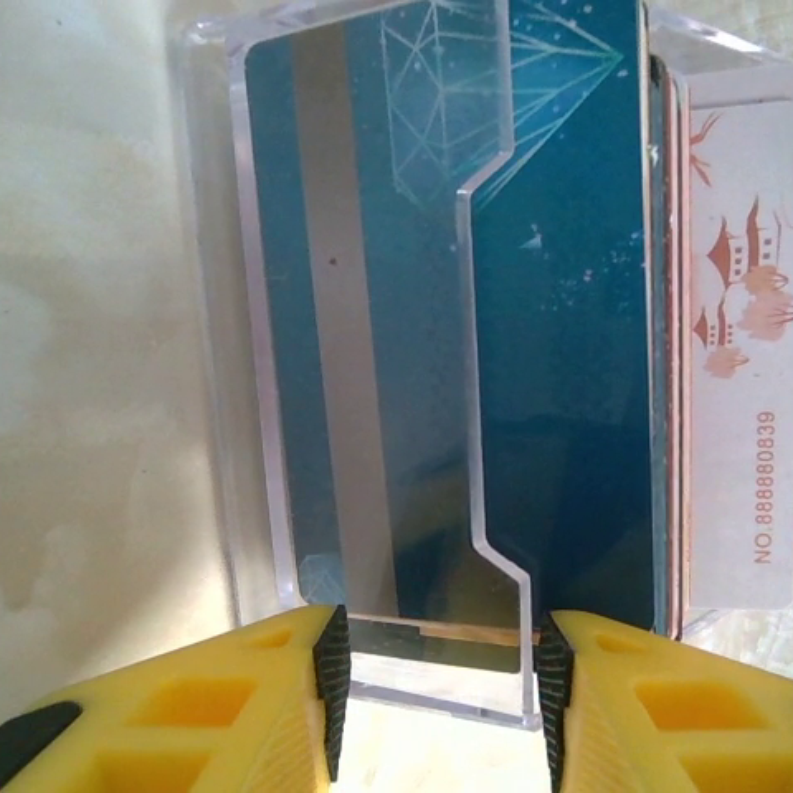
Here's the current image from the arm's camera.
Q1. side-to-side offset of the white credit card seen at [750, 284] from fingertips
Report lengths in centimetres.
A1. Right by 4.9 centimeters.

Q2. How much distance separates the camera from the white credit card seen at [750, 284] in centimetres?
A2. 10.5 centimeters.

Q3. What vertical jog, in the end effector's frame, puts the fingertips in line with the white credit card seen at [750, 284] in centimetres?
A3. Up by 4.3 centimeters.

